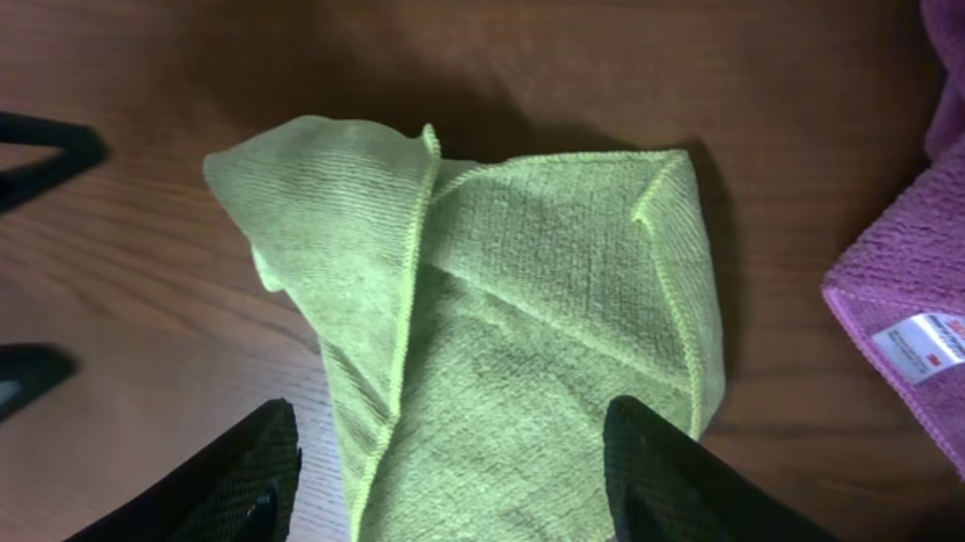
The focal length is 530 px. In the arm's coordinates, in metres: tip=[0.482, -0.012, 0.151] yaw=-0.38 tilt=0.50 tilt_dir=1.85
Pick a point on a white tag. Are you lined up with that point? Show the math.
White tag: pixel (926, 345)
Going straight down, the gripper lands at: (547, 316)
Offset right in the image ≈ 0.133 m
Offset up in the image ≈ -0.003 m
Image right, in the arm's axes = (cos(yaw), sin(yaw)) = (cos(-0.38), sin(-0.38)) = (0.929, -0.371)
Image up, in the arm's axes = (-sin(yaw), cos(yaw)) = (0.371, 0.929)
Move = offset right × image right + offset up × image up = 0.133 × (0.929, -0.371) + (-0.003) × (0.371, 0.929) = (0.122, -0.052) m
New position = tip + move = (0.482, -0.012) + (0.122, -0.052) = (0.604, -0.064) m
Distance to move = √(0.122² + (-0.052)²) = 0.133 m
Lined up (within 0.02 m)? 0.133 ≥ 0.02, so no
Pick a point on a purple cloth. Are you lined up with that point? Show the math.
Purple cloth: pixel (900, 275)
Going straight down, the gripper lands at: (547, 316)
Offset right in the image ≈ 0.112 m
Offset up in the image ≈ 0.023 m
Image right, in the arm's axes = (cos(yaw), sin(yaw)) = (cos(-0.38), sin(-0.38)) = (0.929, -0.371)
Image up, in the arm's axes = (-sin(yaw), cos(yaw)) = (0.371, 0.929)
Move = offset right × image right + offset up × image up = 0.112 × (0.929, -0.371) + 0.023 × (0.371, 0.929) = (0.113, -0.020) m
New position = tip + move = (0.482, -0.012) + (0.113, -0.020) = (0.595, -0.032) m
Distance to move = √(0.113² + (-0.020)²) = 0.115 m
Lined up (within 0.02 m)? 0.115 ≥ 0.02, so no
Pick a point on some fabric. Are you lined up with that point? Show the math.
Fabric: pixel (498, 286)
Going straight down, the gripper lands at: (547, 316)
Offset right in the image ≈ -0.020 m
Offset up in the image ≈ 0.012 m
Image right, in the arm's axes = (cos(yaw), sin(yaw)) = (cos(-0.38), sin(-0.38)) = (0.929, -0.371)
Image up, in the arm's axes = (-sin(yaw), cos(yaw)) = (0.371, 0.929)
Move = offset right × image right + offset up × image up = -0.020 × (0.929, -0.371) + 0.012 × (0.371, 0.929) = (-0.014, 0.019) m
New position = tip + move = (0.482, -0.012) + (-0.014, 0.019) = (0.468, 0.007) m
Distance to move = √((-0.014)² + 0.019²) = 0.024 m
Lined up (within 0.02 m)? 0.024 ≥ 0.02, so no
